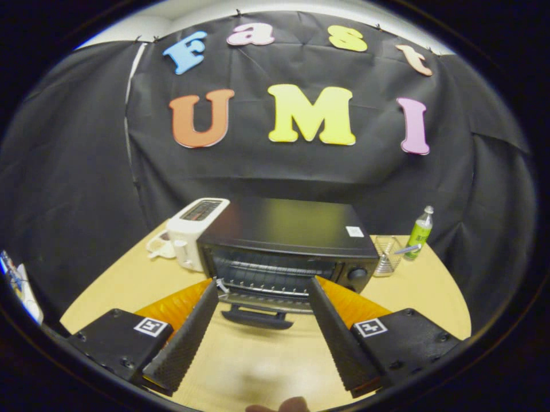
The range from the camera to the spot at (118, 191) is 643 millimeters.
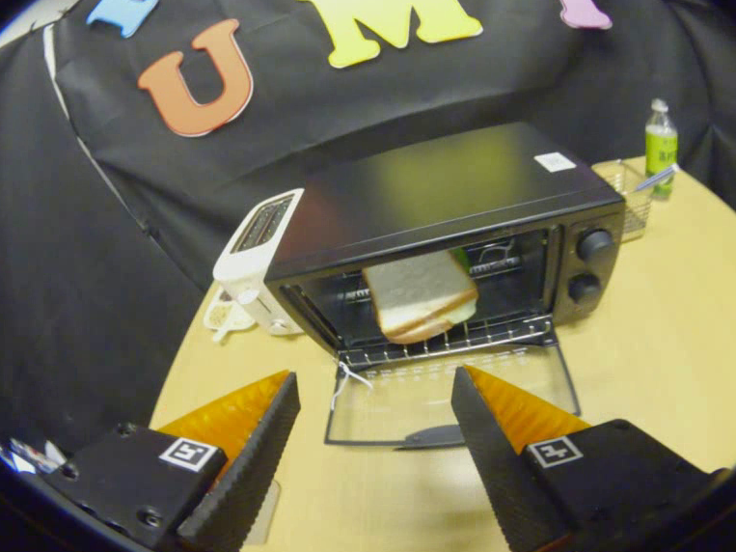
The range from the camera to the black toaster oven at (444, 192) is 294 millimeters.
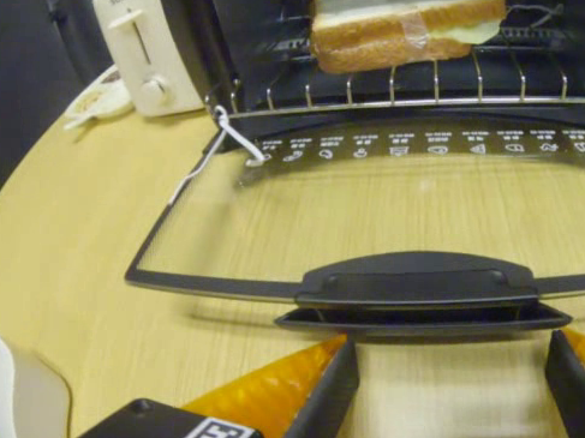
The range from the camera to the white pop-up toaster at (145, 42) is 299 millimeters.
